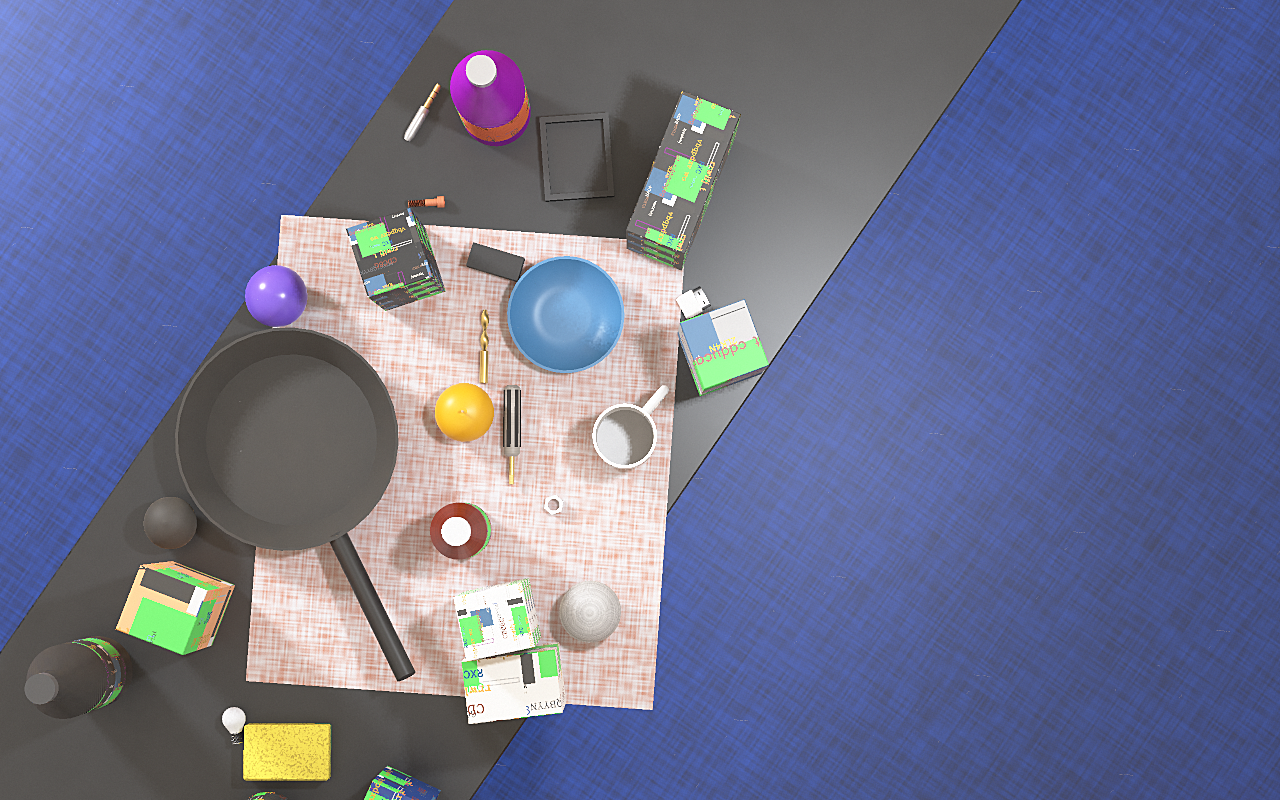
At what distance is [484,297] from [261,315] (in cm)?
24.3

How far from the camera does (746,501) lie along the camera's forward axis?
3.749 metres

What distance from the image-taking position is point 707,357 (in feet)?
9.558

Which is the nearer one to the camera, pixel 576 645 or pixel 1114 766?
pixel 576 645

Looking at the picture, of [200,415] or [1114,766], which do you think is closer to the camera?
[200,415]

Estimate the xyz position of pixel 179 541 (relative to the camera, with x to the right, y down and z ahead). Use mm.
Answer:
(-494, 152, 3062)

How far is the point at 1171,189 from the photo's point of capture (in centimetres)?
376.4

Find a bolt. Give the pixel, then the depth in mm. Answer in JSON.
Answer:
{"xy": [428, 202], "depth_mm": 3110}

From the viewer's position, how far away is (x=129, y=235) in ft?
12.339

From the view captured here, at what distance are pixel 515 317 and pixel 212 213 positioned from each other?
80.7 cm

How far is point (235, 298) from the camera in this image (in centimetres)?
375.8

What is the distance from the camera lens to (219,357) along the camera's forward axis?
3.073 m

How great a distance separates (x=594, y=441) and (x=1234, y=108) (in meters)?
1.210

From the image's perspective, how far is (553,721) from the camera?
3.738 metres

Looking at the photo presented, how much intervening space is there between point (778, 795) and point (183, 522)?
1.028 m

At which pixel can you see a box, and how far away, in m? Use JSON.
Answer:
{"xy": [682, 180], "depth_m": 2.912}

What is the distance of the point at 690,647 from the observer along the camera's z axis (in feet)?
12.276

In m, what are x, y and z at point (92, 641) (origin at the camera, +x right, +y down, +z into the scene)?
(-0.577, 0.255, 3.013)
